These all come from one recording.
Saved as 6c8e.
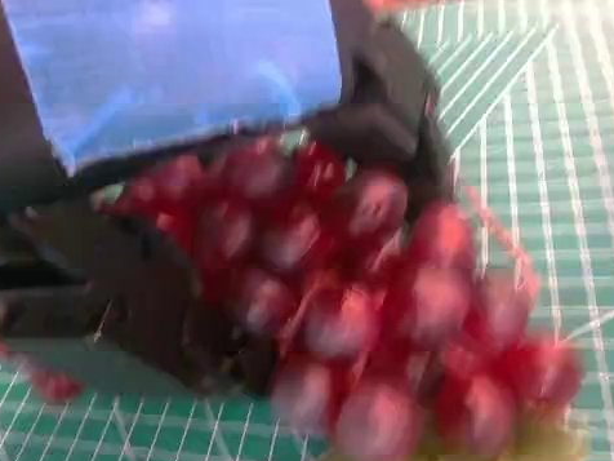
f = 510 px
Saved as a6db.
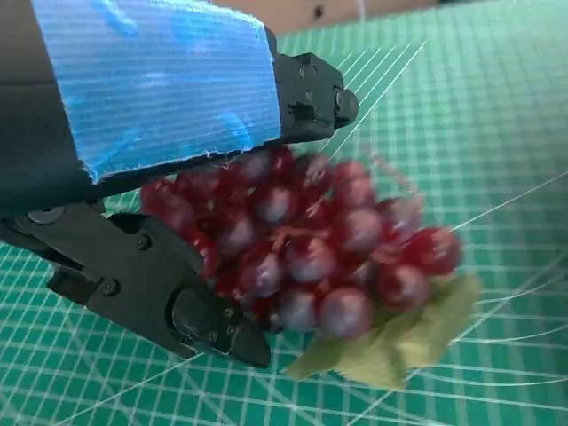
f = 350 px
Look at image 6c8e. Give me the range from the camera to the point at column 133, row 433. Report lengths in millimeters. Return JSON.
{"answer_mm": 153}
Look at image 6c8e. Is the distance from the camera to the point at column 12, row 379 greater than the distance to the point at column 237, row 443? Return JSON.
{"answer": true}
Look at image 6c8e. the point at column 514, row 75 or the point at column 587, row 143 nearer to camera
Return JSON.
{"answer": "point at column 587, row 143"}
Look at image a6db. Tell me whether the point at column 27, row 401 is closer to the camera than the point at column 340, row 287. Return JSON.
{"answer": false}
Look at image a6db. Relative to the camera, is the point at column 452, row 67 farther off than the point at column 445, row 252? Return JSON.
{"answer": true}
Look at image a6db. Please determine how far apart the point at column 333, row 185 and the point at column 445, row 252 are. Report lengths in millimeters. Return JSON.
{"answer_mm": 42}
